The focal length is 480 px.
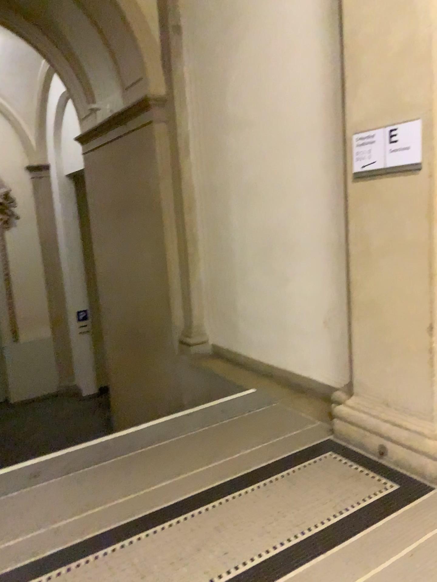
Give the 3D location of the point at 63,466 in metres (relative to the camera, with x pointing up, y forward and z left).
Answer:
(-1.08, 2.88, 0.92)

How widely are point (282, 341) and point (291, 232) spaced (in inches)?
35.7

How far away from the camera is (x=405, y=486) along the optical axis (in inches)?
95.6

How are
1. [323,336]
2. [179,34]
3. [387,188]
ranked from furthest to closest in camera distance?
[179,34]
[323,336]
[387,188]

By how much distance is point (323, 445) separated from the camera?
2969mm

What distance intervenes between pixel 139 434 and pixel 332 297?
1.63 m

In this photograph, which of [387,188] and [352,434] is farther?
[352,434]

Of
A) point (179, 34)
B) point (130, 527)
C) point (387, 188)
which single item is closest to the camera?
point (130, 527)

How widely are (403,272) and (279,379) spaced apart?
1776mm

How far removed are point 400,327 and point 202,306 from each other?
254 centimetres

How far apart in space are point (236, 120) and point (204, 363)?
7.48 feet

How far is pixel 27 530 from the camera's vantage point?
7.54ft

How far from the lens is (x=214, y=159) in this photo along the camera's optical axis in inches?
175

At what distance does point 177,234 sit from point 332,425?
2.59m

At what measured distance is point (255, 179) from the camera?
4.00m

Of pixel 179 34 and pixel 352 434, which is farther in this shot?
pixel 179 34

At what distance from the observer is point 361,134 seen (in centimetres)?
263

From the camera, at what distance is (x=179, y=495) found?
248 cm

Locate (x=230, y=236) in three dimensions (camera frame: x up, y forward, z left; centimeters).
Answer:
(44, 443, -11)

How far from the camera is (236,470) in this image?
269cm

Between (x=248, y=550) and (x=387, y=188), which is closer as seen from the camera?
(x=248, y=550)

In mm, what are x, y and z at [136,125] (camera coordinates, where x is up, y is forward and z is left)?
(1588, 4805, 805)

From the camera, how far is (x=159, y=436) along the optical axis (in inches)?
126
